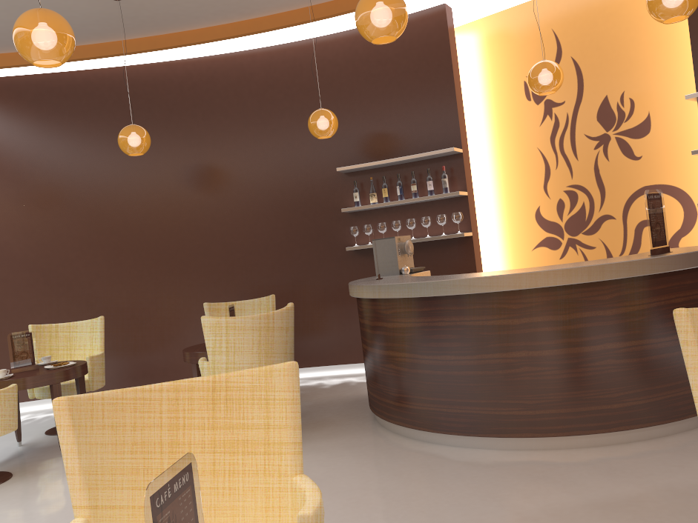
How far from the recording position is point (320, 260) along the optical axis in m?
7.45

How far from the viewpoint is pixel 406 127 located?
708 centimetres

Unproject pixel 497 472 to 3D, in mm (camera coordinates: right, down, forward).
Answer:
(843, 1200, 3755)

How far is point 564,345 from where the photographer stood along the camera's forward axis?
13.0ft

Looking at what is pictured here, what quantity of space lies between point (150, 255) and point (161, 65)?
2198mm

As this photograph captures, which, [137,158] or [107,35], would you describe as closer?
[107,35]

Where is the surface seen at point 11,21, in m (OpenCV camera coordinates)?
(-3.32, -2.36, 6.43)

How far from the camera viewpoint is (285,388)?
6.73ft

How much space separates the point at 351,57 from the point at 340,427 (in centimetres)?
414

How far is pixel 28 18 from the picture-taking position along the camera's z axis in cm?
326

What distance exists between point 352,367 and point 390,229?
1.65 meters

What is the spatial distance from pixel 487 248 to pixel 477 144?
1.20 m

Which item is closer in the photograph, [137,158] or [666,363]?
[666,363]

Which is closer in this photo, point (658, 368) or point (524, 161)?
point (658, 368)

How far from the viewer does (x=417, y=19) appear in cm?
696

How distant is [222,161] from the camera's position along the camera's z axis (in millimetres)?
7571

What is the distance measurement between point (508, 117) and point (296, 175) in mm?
2454

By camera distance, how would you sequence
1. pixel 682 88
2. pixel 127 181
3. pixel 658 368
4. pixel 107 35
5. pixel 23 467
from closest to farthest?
1. pixel 658 368
2. pixel 23 467
3. pixel 682 88
4. pixel 107 35
5. pixel 127 181

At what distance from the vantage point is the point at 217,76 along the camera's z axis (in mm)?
7556

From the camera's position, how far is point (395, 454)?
429 cm

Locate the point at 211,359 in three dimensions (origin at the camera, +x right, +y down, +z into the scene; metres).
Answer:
(-0.99, 0.70, 4.71)

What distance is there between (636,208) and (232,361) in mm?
4292

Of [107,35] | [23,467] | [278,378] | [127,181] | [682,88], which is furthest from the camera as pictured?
[127,181]
